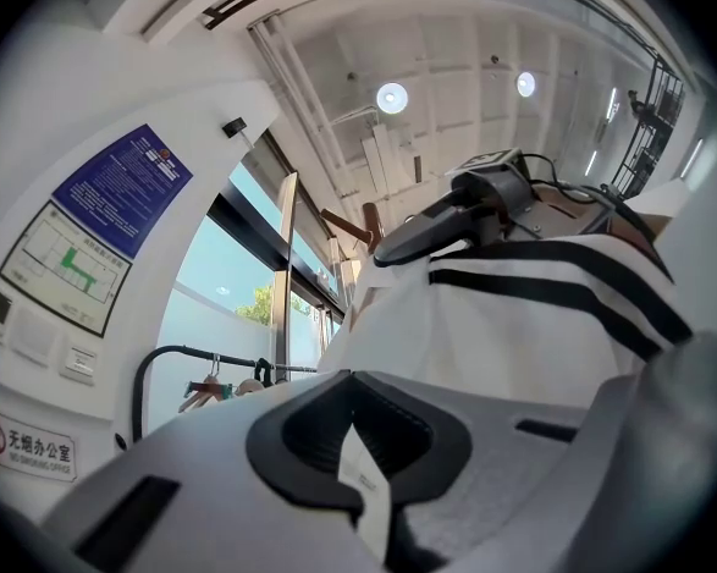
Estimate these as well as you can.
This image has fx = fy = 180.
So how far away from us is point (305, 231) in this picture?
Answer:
Around 302.7 cm
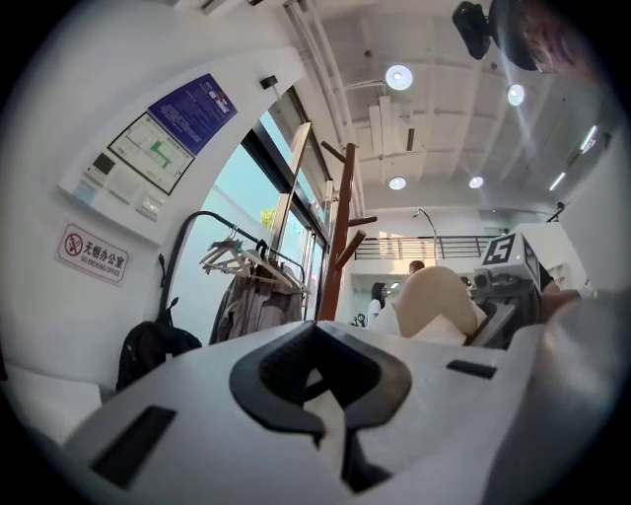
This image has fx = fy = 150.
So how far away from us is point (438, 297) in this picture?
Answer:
Around 10.7 cm
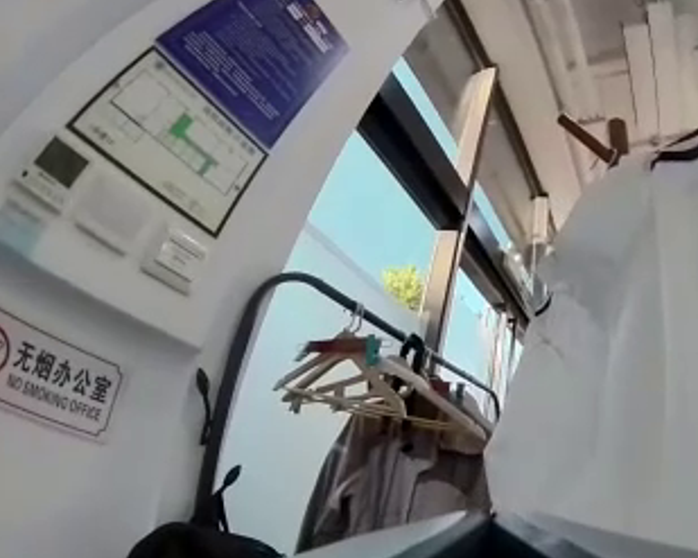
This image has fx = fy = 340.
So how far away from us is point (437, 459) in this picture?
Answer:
Around 78.1 cm
